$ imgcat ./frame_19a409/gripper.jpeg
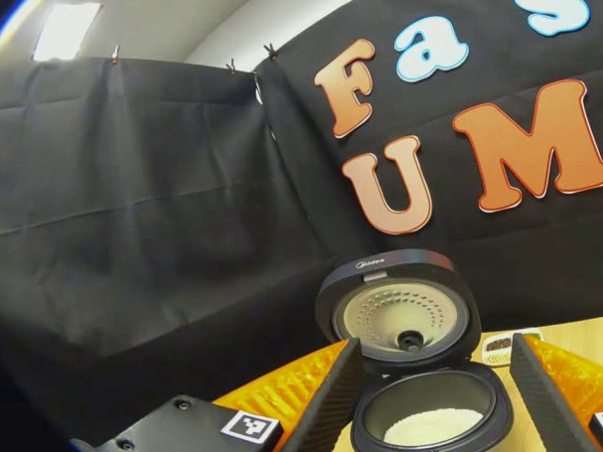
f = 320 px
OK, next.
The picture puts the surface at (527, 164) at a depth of 58.2 cm.
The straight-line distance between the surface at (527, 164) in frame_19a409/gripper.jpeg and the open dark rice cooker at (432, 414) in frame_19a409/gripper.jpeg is 64.5 cm.
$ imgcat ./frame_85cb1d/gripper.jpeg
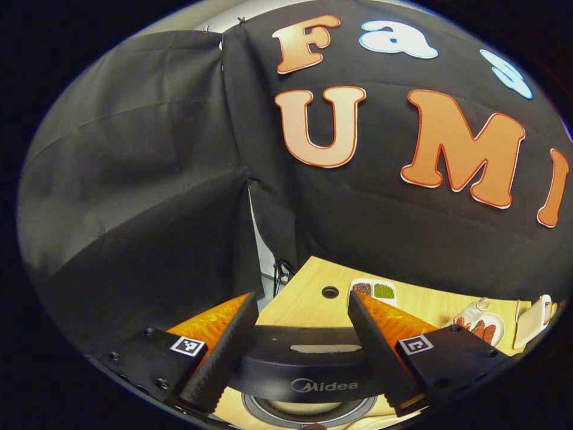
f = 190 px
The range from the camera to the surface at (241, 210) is 89.4 cm.
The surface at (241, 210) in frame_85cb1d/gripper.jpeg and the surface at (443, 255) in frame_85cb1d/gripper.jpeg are 85.0 cm apart.
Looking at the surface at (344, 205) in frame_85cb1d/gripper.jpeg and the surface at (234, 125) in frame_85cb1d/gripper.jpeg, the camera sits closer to the surface at (344, 205) in frame_85cb1d/gripper.jpeg.
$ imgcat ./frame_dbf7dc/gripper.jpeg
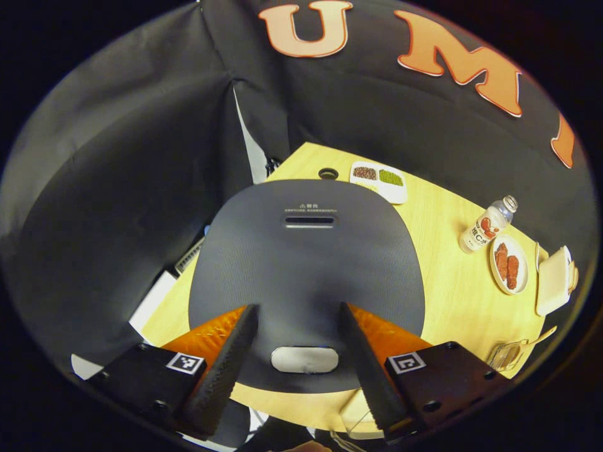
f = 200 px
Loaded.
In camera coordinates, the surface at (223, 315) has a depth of 11.6 cm.
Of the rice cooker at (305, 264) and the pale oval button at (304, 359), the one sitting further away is the rice cooker.
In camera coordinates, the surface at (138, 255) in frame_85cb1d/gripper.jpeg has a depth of 47.2 cm.
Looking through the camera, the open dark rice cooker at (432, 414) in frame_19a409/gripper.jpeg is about 40.6 cm away.
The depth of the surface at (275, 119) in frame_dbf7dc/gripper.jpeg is 79.7 cm.
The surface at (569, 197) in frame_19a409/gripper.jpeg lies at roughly 51.3 cm from the camera.
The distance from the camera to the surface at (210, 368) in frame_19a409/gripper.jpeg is 78.2 cm.
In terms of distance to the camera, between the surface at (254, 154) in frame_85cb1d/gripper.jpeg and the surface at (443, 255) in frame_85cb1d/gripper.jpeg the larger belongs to the surface at (254, 154) in frame_85cb1d/gripper.jpeg.
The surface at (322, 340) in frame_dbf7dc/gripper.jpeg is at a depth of 12.2 cm.
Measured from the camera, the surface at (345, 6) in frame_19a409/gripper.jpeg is 96.5 cm away.
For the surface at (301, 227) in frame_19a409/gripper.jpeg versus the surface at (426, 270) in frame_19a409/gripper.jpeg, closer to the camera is the surface at (426, 270) in frame_19a409/gripper.jpeg.
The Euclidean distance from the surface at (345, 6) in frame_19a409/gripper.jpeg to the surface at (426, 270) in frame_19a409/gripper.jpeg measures 118.8 cm.
